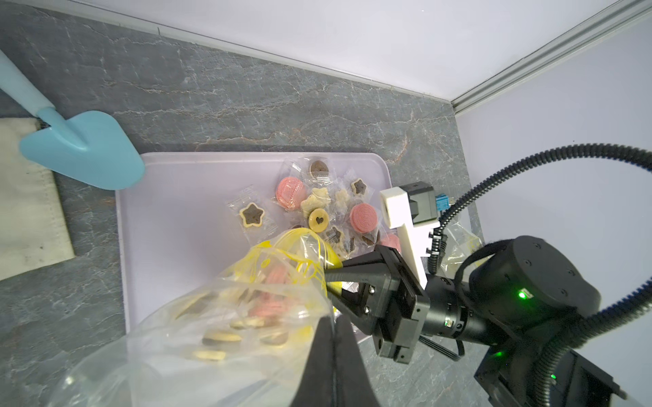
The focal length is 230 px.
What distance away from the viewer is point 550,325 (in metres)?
0.16

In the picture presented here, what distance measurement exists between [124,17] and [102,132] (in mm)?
141

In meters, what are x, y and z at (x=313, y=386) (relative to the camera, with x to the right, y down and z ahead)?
(-0.004, 0.047, 0.062)

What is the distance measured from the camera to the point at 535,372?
165 millimetres

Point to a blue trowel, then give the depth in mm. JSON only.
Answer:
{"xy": [81, 147], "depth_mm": 222}

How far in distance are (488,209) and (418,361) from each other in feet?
1.32

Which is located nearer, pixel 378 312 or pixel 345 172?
pixel 378 312

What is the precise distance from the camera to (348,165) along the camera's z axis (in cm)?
38.9

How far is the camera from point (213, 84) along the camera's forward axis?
1.009 ft

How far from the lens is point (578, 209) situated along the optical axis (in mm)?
472

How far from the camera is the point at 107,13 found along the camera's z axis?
0.861 ft

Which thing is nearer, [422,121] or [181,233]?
[181,233]

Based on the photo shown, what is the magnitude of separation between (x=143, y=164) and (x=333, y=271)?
217mm

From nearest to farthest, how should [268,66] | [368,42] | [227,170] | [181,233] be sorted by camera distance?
[181,233] → [227,170] → [268,66] → [368,42]

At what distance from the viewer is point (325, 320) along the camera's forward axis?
0.09 metres

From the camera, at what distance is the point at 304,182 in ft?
1.10

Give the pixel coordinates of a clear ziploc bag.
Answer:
[246, 299]

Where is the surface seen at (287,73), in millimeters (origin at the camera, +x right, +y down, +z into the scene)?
(-67, -192, 370)

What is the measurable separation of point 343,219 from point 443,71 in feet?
1.33

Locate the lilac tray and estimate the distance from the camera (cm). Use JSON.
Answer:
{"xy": [169, 211], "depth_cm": 25.1}
